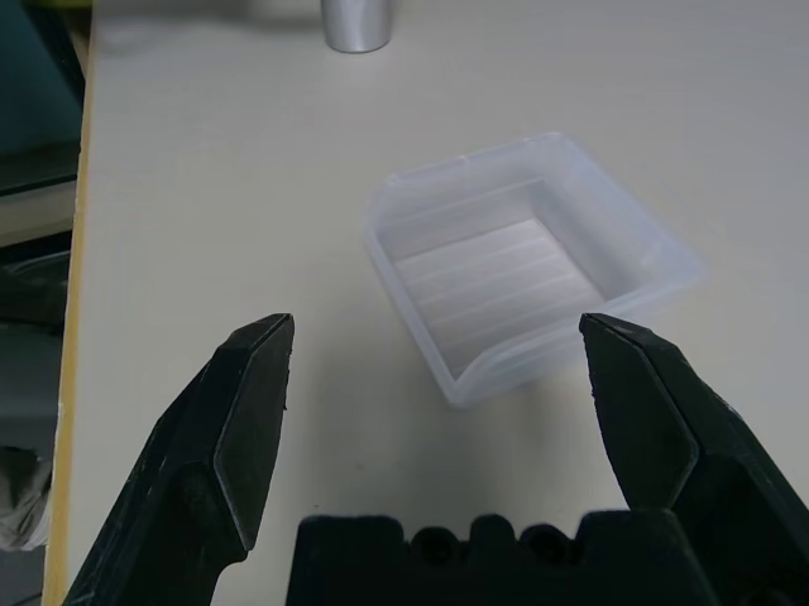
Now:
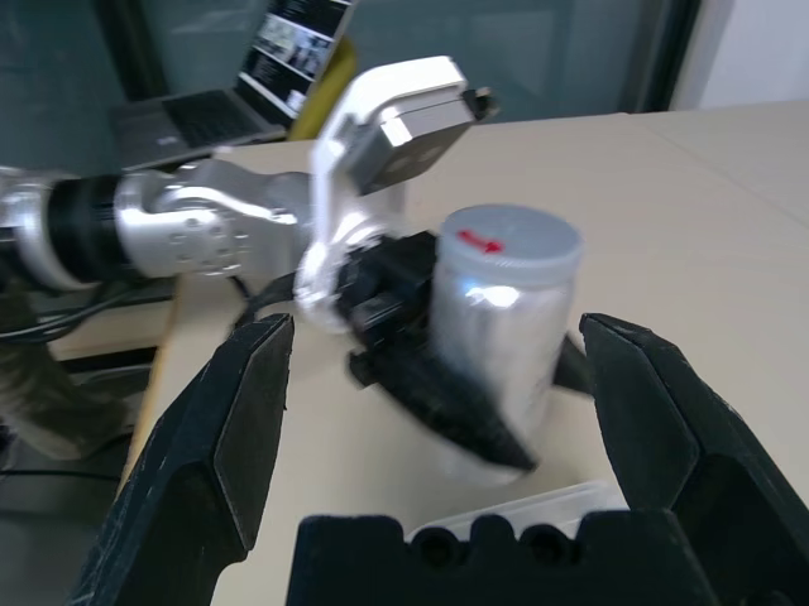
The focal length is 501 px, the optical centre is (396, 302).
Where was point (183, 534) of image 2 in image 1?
on the gripper
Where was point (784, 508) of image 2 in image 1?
on the gripper
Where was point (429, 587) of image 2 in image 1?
on the gripper
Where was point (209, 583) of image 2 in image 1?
on the gripper
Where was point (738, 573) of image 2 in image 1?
on the gripper
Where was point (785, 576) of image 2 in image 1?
on the gripper
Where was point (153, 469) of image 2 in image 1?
on the gripper
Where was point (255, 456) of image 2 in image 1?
on the gripper
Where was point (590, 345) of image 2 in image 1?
on the gripper
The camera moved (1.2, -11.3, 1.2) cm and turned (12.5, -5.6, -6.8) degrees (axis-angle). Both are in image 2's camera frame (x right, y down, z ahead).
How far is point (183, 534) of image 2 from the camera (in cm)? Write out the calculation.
In image 1: it moves with the camera, so can't triangulate
Depth by eye ≈ 7.2 cm
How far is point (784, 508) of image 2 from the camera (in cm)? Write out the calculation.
In image 1: it moves with the camera, so can't triangulate
Depth by eye ≈ 6.6 cm
